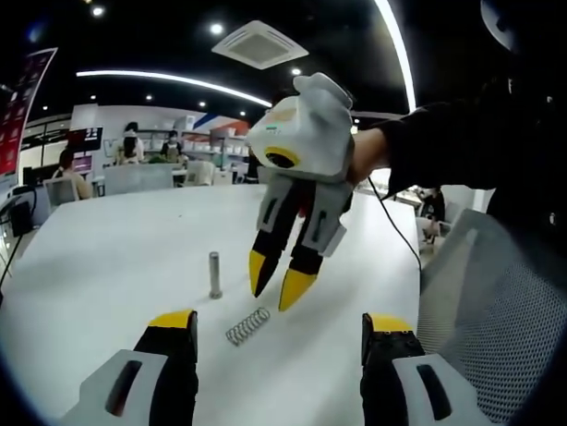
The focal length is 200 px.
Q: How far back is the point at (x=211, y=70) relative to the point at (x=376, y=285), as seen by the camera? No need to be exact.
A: Around 260 centimetres.
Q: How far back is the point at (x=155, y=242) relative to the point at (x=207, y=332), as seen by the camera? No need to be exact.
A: Around 18 centimetres.
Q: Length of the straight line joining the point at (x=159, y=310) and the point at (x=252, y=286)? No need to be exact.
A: Around 11 centimetres.
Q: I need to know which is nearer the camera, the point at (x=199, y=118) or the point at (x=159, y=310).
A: The point at (x=159, y=310).
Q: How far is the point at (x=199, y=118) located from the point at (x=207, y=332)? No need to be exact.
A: Around 531 centimetres.
